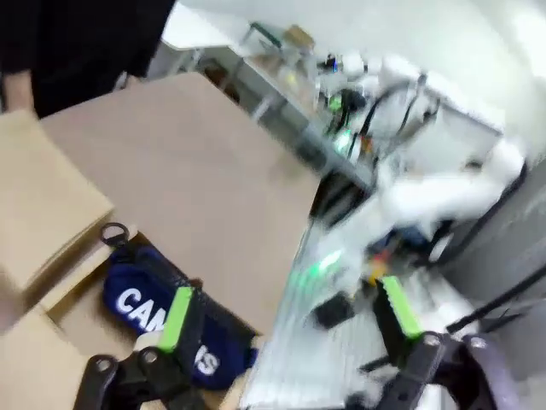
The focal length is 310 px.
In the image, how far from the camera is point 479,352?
0.08 m

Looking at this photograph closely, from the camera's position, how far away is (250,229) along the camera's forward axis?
65.2 centimetres

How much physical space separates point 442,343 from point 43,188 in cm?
42.5

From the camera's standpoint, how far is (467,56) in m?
2.06

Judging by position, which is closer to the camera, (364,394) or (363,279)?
(364,394)

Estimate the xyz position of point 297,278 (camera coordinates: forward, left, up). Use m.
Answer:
(0.853, -0.069, -0.194)

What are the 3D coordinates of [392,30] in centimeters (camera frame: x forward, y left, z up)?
(223.1, -103.3, 155.1)

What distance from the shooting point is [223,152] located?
0.77 metres

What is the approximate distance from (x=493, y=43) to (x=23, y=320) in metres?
3.12

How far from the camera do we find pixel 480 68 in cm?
205.2

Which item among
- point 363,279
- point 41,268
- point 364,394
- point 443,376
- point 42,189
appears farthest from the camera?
point 363,279

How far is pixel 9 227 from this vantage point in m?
0.26

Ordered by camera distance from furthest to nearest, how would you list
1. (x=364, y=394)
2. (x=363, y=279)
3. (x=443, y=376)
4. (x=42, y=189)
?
(x=363, y=279) > (x=364, y=394) > (x=42, y=189) > (x=443, y=376)

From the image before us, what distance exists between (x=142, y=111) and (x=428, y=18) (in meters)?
2.56

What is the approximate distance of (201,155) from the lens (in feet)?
2.32

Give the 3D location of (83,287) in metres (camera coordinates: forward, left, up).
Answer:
(0.365, 0.263, -0.108)

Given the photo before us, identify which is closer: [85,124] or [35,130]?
[35,130]

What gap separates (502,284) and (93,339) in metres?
2.15

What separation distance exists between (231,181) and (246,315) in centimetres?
32.5

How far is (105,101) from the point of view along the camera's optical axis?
0.60 metres

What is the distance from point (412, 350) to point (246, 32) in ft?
7.22

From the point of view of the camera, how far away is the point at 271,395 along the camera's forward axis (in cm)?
57.7

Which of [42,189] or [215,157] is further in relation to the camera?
[215,157]
